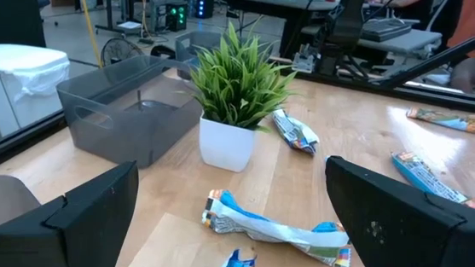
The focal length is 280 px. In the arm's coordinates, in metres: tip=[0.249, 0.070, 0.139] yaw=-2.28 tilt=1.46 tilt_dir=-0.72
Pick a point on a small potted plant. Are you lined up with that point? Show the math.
Small potted plant: pixel (240, 90)
Spot straight below the gripper: below the image
Gap right in the image ≈ 0.031 m
Gap up in the image ≈ 0.185 m
Image right, in the arm's axes = (cos(yaw), sin(yaw)) = (cos(-2.28), sin(-2.28)) = (-0.651, -0.759)
Image up, in the arm's axes = (-sin(yaw), cos(yaw)) = (0.759, -0.651)
Move = gap right × image right + gap up × image up = 0.031 × (-0.651, -0.759) + 0.185 × (0.759, -0.651) = (0.120, -0.144) m
Target = tip + move = (0.249, 0.070) + (0.120, -0.144) = (0.369, -0.074) m
Length of the move = √(0.120² + (-0.144)²) = 0.187 m
Lined up (within 0.02 m)? 0.187 ≥ 0.02, so no
